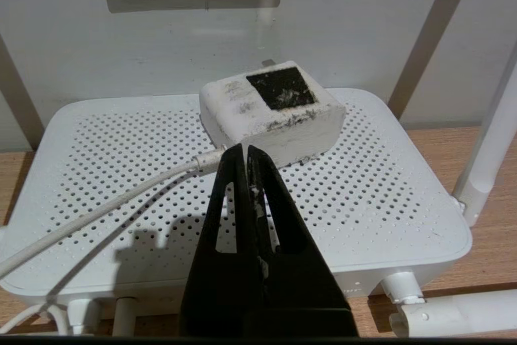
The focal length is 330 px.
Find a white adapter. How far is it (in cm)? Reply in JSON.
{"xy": [271, 110], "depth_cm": 14.8}
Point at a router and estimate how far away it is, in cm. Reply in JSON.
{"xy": [97, 184], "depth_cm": 15.8}
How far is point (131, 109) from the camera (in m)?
0.199
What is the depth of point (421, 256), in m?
0.134
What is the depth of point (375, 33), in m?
0.195
